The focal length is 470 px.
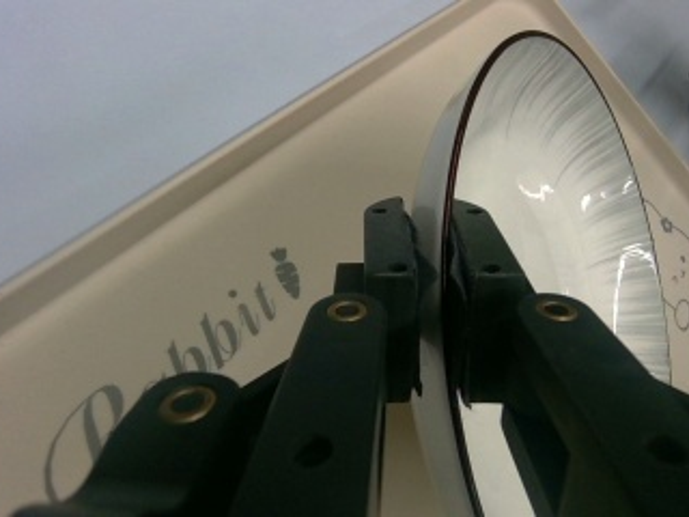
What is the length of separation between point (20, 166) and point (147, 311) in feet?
0.20

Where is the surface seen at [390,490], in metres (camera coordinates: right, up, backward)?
(0.018, -0.087, -0.174)

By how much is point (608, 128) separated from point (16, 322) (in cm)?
22.0

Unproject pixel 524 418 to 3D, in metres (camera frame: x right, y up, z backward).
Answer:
(0.030, -0.027, -0.075)

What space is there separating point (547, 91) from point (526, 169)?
30 millimetres

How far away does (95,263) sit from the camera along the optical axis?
0.16 meters

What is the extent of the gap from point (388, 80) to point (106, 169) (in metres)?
0.13

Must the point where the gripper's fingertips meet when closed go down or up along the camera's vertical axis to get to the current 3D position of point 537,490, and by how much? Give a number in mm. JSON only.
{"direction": "down", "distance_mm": 40}

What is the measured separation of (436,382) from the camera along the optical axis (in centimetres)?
8.8

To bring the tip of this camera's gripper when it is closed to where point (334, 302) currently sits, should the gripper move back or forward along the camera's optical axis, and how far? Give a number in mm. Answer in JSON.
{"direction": "back", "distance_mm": 27}

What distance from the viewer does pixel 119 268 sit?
0.532 ft

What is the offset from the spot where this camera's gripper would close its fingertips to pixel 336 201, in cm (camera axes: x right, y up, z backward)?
(-1.8, 2.0, -9.4)

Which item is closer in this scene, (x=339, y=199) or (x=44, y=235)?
(x=44, y=235)

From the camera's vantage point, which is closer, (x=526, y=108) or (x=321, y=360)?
(x=321, y=360)

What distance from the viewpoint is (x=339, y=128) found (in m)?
0.21

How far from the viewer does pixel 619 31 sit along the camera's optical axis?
13.21 inches

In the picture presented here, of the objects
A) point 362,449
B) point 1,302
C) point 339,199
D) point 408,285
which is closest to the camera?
point 362,449

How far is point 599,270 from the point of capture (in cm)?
19.8

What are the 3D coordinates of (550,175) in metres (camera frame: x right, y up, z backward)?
(0.085, 0.034, -0.185)

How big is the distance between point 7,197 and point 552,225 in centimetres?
19.8

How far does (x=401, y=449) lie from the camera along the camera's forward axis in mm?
180

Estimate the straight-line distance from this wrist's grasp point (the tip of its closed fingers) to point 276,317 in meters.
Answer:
0.09

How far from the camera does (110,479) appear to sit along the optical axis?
0.05 meters

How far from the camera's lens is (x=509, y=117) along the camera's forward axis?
16.2 cm

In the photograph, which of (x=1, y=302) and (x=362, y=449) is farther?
(x=1, y=302)

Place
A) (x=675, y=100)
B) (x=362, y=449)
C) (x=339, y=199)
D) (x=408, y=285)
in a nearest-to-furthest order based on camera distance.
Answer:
1. (x=362, y=449)
2. (x=408, y=285)
3. (x=339, y=199)
4. (x=675, y=100)
